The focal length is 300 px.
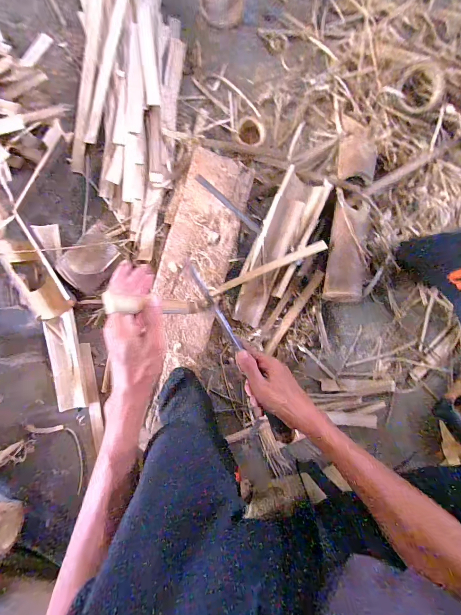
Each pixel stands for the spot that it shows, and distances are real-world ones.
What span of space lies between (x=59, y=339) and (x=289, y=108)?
0.634 m

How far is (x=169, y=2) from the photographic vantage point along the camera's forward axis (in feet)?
1.937

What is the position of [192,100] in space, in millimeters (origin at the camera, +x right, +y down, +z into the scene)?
(-74, -403, 590)

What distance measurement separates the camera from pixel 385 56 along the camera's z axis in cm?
56.8

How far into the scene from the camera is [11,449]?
0.531m

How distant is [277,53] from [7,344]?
0.764m

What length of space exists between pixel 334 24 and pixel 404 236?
44.8 centimetres

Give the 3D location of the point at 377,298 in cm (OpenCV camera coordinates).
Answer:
(29.6, -1.9, 60.8)

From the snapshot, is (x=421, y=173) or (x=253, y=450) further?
(x=421, y=173)

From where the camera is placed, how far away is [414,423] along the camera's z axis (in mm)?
601

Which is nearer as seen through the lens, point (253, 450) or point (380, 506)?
point (380, 506)

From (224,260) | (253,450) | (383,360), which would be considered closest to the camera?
(253,450)

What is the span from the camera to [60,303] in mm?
557

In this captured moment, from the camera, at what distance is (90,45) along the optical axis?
56.7 cm

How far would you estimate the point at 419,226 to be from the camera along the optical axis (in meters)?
0.617

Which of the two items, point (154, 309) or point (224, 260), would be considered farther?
point (224, 260)

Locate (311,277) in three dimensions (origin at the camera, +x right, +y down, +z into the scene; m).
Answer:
(0.153, -0.057, 0.574)

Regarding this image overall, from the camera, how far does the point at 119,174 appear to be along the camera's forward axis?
55.1cm

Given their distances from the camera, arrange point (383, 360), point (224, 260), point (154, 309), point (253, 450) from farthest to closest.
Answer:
point (383, 360), point (224, 260), point (253, 450), point (154, 309)

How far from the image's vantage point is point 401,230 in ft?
2.028

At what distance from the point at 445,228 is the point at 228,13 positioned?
0.607 metres

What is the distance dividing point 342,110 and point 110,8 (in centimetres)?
47.6

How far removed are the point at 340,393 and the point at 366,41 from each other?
0.679m
